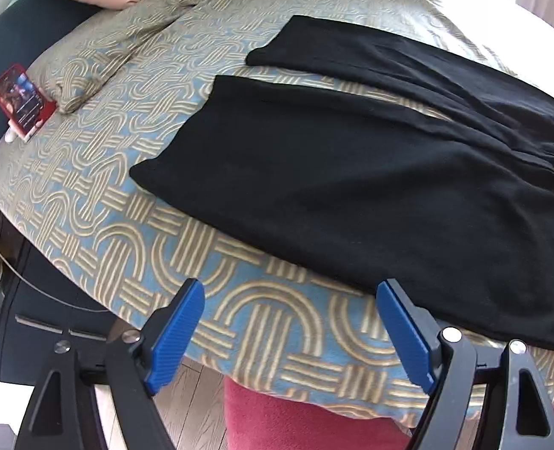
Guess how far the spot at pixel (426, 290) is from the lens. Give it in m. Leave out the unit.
0.138

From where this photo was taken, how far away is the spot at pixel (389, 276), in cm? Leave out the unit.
14.5

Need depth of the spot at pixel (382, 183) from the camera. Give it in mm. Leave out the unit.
173

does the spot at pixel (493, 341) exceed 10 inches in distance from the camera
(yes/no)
No.

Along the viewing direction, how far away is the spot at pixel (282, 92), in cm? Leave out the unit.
22.2

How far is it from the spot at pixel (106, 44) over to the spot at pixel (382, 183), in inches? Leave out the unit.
19.1

